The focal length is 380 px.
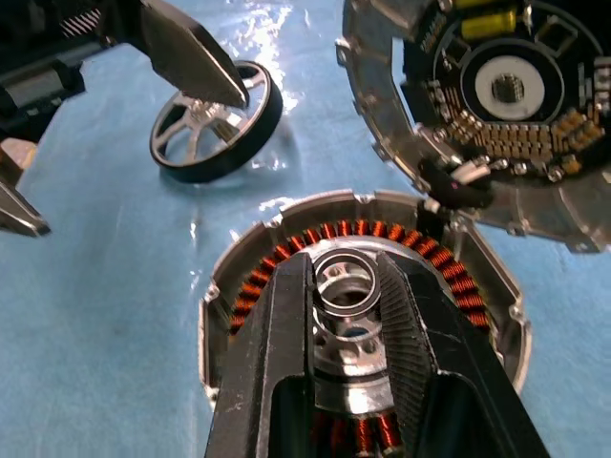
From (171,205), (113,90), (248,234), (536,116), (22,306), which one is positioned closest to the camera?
(536,116)

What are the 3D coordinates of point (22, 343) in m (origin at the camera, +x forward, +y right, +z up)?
(0.151, -0.115, -0.046)

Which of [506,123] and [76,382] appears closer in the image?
[506,123]

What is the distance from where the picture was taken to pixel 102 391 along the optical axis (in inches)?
5.15

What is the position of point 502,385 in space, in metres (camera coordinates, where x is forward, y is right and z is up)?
(0.060, 0.031, -0.025)

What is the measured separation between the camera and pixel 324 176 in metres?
0.194

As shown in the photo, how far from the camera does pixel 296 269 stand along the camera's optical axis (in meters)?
0.087

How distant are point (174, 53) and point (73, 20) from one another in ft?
0.132

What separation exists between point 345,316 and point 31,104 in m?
0.144

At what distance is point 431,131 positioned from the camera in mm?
112

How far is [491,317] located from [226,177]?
14.8 cm

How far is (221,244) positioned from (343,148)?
0.086 m

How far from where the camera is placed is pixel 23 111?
0.469 feet

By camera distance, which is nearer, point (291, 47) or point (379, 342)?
point (379, 342)

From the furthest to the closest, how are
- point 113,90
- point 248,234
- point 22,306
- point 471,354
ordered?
1. point 113,90
2. point 22,306
3. point 248,234
4. point 471,354

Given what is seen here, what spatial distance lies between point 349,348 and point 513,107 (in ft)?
0.238

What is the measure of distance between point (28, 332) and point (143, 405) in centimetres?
7.0

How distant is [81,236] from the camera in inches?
7.58

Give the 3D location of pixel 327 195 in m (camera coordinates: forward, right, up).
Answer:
(0.137, 0.008, 0.013)

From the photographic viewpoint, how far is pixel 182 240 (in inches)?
7.01

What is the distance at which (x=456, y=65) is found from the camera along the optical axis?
0.306ft

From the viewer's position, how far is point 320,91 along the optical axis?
0.257 m

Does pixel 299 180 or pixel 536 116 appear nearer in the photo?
pixel 536 116
